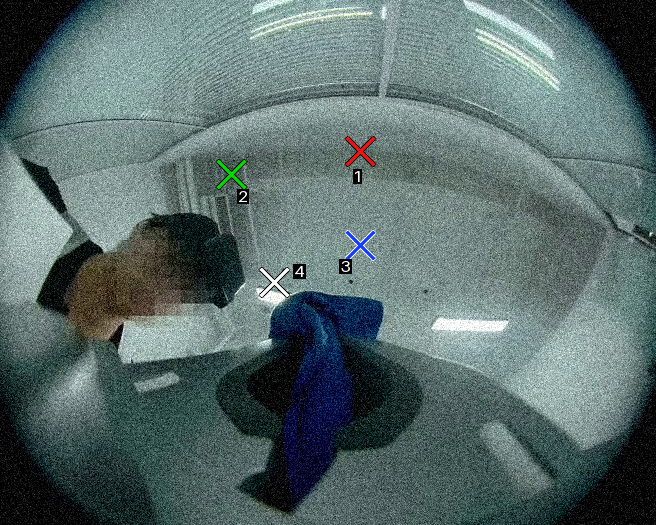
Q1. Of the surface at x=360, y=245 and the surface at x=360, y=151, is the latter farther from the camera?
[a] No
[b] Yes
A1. a

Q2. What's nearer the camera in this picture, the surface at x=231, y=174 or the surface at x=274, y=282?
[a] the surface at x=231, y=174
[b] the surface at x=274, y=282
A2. a

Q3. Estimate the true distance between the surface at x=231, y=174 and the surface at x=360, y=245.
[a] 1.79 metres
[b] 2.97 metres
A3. a

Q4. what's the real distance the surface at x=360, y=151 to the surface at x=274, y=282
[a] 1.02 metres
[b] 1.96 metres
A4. b

